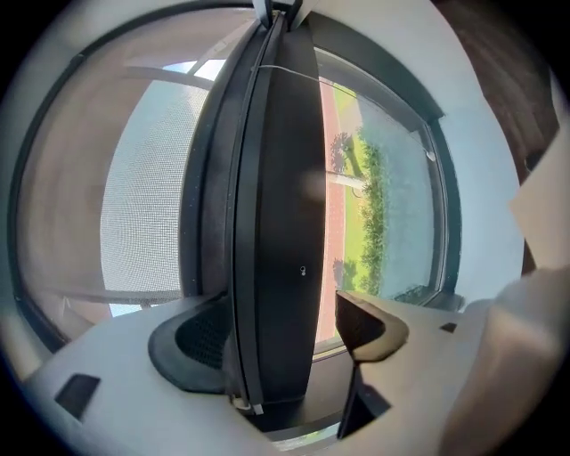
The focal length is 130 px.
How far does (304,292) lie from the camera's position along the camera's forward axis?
98 millimetres

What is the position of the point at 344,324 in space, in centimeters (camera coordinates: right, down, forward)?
(4.2, 6.9, 8.0)

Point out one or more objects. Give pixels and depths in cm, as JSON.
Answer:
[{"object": "dark bar", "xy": [280, 222], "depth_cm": 9.3}]

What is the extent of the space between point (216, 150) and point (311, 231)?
95 millimetres

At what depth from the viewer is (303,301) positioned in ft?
0.320

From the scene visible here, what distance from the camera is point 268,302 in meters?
0.090

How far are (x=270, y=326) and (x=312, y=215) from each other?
0.302 feet

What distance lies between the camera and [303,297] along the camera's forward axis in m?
0.098

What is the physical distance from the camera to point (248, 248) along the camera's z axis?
8.6cm

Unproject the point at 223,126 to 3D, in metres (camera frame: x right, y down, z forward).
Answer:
(-0.051, -0.083, 0.088)

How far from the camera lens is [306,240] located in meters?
0.098

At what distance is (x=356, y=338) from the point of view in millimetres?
67

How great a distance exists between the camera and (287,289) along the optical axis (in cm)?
9.4

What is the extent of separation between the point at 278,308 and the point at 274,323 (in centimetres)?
1.4
